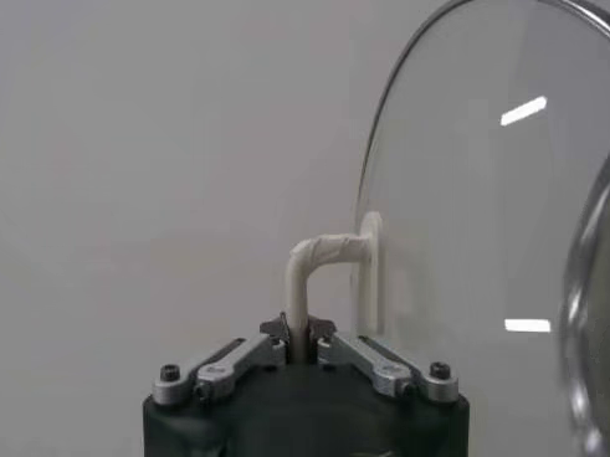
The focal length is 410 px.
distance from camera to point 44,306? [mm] 542mm.
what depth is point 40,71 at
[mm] 612mm.
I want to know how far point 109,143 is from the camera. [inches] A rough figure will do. 23in.
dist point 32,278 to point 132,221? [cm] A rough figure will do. 17cm.
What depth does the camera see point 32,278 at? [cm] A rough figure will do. 55cm.
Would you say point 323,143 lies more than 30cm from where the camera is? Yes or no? Yes.
